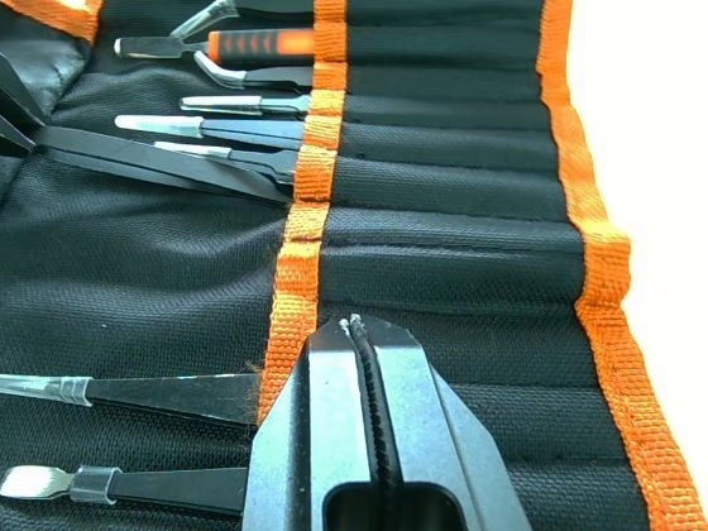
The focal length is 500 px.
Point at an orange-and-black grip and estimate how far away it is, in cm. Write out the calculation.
Location: (271, 47)
Edges: (209, 47), (312, 47)
Apparent size = 312 - 209 = 103 px
Real size ≈ 3.4 cm
Distance from the camera = focal length × real size / apparent size = 500 × 3.4 / 103 = 16.5 cm
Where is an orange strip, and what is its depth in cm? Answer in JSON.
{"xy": [678, 527], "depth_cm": 8.6}
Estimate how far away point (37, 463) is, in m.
0.099
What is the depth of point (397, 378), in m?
0.071
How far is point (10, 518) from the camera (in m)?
0.093
